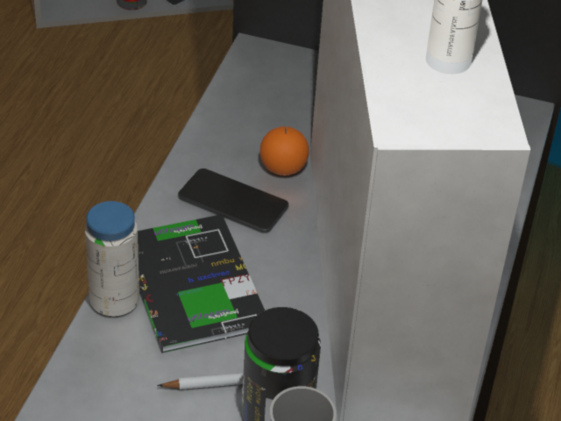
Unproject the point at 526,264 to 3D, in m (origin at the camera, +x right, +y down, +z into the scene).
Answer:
(0.567, 0.124, 3.126)

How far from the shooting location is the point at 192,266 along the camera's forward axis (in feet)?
6.00

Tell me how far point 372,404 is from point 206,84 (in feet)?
6.70

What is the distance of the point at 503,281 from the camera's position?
1855 mm

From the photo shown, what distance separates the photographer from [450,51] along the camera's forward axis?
4.652 feet

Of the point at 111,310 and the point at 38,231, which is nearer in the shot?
the point at 111,310

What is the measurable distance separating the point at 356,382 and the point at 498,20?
0.74 meters

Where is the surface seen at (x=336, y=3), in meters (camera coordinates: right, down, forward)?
(0.069, -0.257, 1.682)

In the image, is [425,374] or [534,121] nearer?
[425,374]

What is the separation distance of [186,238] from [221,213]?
0.07 meters

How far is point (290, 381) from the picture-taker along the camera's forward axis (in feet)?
5.11

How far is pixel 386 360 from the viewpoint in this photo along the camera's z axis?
1.56m

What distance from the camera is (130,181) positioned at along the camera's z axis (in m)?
3.27

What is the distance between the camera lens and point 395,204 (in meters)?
1.40

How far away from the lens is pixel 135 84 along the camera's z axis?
3.54 metres

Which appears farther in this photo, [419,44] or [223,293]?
[223,293]

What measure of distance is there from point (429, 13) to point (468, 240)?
268 mm
